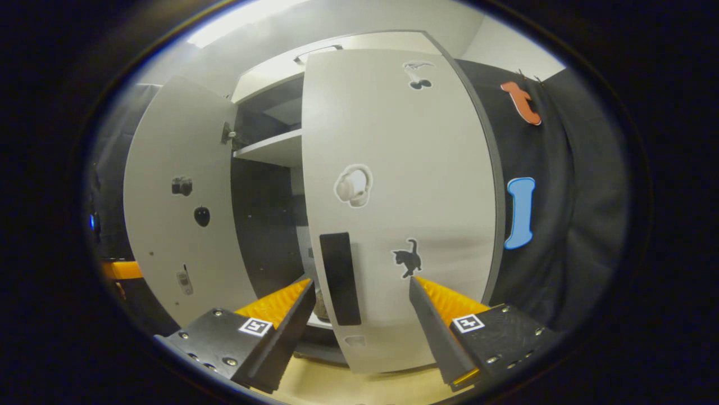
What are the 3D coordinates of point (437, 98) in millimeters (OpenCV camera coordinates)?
(114, -183, 206)

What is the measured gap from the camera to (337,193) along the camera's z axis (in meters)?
0.240

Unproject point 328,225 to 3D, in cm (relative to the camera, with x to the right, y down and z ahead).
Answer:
(-4.5, 2.9, 24.5)

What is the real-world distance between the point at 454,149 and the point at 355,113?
14.9cm

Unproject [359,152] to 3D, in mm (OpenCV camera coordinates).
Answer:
(-1, -83, 232)

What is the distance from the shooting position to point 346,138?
0.764 feet

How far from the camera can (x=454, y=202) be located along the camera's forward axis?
8.51 inches

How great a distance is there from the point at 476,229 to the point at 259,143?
432 millimetres

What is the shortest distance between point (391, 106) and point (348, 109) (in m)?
0.062

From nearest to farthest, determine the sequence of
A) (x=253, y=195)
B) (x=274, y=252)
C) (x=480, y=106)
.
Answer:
(x=480, y=106) → (x=253, y=195) → (x=274, y=252)

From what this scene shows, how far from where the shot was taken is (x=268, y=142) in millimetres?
312

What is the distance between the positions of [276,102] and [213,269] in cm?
45.9

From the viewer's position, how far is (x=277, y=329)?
68 millimetres

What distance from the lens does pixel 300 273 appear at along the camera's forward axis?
1.886 feet

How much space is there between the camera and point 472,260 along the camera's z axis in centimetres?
21.7

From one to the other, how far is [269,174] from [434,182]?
44.3 cm

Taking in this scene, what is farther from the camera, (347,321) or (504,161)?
(504,161)

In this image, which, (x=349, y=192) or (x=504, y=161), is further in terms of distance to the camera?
(x=504, y=161)

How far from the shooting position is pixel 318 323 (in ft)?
1.012

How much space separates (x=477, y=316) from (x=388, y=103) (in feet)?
0.929

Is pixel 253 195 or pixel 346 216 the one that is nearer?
pixel 346 216

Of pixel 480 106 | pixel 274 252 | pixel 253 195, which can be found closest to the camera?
pixel 480 106

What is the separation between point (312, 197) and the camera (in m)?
0.246
